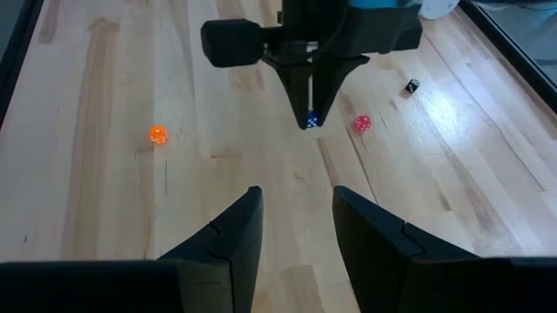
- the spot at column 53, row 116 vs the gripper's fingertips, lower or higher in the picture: Higher
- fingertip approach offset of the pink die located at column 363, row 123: 24 cm
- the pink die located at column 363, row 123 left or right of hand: Right
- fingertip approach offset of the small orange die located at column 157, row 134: 18 cm
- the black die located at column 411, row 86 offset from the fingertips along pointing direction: 31 cm
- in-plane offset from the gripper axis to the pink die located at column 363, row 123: Right by 9 cm and down by 3 cm
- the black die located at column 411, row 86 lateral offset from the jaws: Right by 18 cm
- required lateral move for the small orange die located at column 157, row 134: Left
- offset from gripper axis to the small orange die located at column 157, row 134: Left by 13 cm and down by 3 cm
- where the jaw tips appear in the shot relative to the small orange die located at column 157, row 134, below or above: Below
